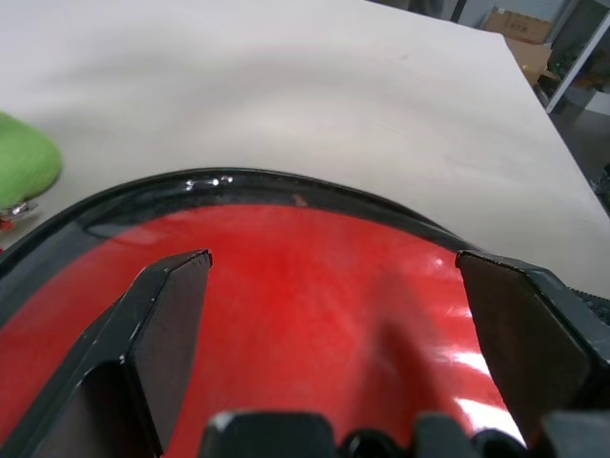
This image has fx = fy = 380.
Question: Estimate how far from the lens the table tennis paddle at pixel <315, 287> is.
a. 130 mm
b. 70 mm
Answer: a. 130 mm

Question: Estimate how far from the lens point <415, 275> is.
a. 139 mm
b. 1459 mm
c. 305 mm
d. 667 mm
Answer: a. 139 mm

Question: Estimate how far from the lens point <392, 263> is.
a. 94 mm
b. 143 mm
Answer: b. 143 mm

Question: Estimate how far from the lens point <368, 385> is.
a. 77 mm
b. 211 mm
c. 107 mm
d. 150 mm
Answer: c. 107 mm

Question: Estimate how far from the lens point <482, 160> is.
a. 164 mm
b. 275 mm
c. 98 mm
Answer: b. 275 mm

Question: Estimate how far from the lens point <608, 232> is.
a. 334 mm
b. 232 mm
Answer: b. 232 mm

